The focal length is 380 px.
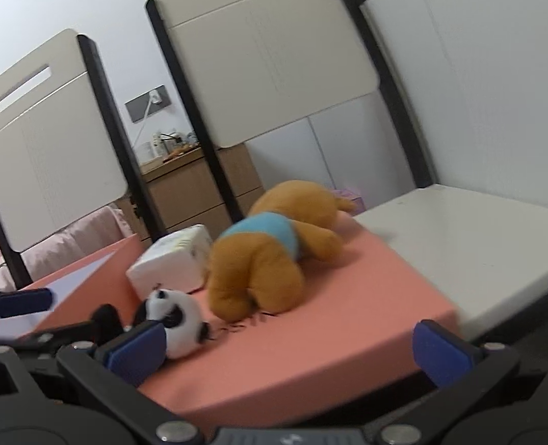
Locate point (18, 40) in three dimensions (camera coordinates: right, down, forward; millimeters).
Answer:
(-1119, -800, 1246)

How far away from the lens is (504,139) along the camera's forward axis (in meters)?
0.385

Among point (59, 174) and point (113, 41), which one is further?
point (113, 41)

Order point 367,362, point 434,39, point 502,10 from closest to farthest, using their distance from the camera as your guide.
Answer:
point 367,362
point 502,10
point 434,39

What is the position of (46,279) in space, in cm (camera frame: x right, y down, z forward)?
(-40.6, 9.9, 58.5)

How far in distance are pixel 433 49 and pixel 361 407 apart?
1.482ft

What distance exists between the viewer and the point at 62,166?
1.930 ft

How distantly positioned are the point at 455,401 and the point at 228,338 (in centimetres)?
27.5

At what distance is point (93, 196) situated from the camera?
1.961ft

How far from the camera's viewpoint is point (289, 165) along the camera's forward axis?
1511 millimetres

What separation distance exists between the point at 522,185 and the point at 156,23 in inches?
23.44

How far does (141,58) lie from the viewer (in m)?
1.344

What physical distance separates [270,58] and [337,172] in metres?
0.877

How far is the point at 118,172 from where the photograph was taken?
1.941ft

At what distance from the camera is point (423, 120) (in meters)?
0.578

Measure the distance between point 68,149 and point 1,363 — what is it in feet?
2.011

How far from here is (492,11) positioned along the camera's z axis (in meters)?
0.305

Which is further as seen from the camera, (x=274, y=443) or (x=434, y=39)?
(x=434, y=39)

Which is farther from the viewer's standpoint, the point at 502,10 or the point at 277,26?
the point at 277,26

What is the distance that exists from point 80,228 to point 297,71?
75.5cm

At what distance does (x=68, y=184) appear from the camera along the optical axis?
23.38 inches

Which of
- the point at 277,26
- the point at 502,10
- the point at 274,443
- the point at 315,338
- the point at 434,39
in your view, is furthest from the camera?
the point at 277,26

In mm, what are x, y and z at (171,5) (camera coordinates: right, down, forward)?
(-175, -368, 553)
